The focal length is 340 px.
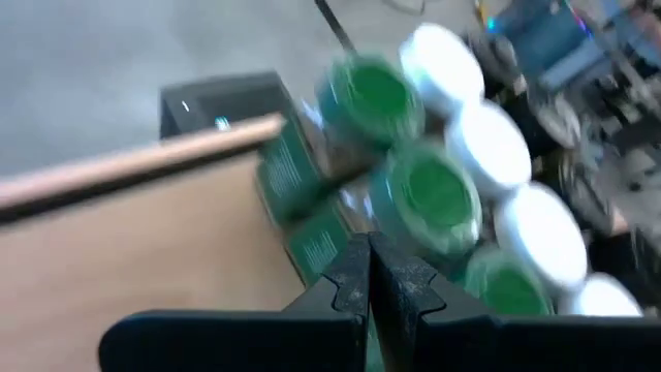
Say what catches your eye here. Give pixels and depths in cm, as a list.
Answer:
- green-lidded jars (433, 191): 12.5 cm

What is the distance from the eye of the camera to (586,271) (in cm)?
14.6

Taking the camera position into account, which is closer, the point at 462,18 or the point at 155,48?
the point at 155,48

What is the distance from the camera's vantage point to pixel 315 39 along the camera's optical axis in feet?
5.145

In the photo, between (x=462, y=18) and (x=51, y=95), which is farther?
(x=462, y=18)

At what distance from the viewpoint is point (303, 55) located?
149.2 centimetres

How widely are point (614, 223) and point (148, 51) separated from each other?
4.454ft

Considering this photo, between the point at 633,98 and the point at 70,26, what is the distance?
317.8 centimetres

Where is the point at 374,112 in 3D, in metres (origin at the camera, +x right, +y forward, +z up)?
(0.016, 0.129, 0.030)

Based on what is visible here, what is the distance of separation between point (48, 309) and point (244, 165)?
0.382 ft

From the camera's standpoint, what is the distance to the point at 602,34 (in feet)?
4.697

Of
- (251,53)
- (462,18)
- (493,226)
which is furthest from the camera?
(462,18)

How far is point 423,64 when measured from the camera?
15.7cm

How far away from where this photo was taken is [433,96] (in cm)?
15.8

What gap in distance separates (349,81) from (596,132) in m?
3.064

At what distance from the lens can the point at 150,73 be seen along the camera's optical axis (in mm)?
1125

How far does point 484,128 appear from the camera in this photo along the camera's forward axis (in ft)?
0.498

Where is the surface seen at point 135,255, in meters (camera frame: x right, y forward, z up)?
(-0.098, 0.165, -0.033)
